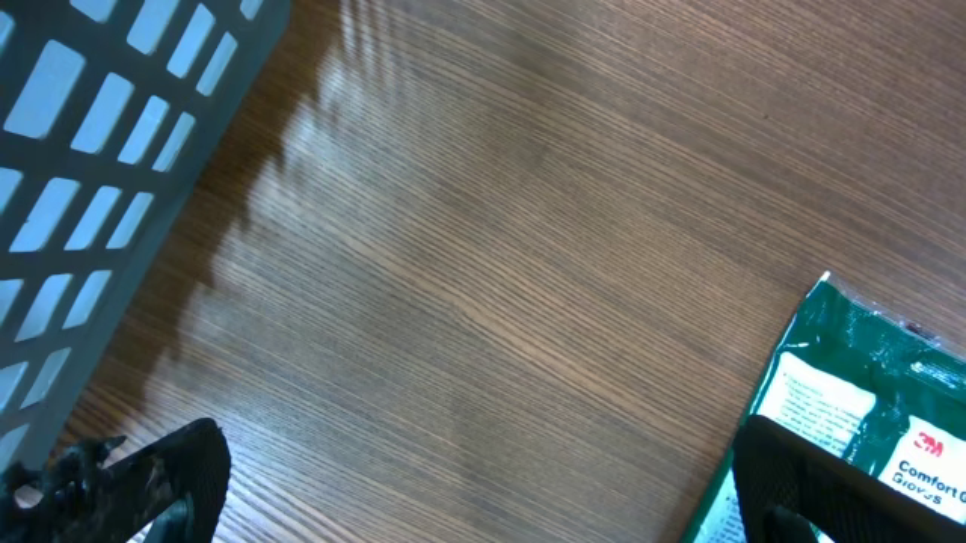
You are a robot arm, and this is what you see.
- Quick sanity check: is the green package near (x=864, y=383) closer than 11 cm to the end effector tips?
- Nope.
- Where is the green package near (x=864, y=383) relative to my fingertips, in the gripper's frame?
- 19.8 cm right, 9.1 cm down and 13.1 cm forward.
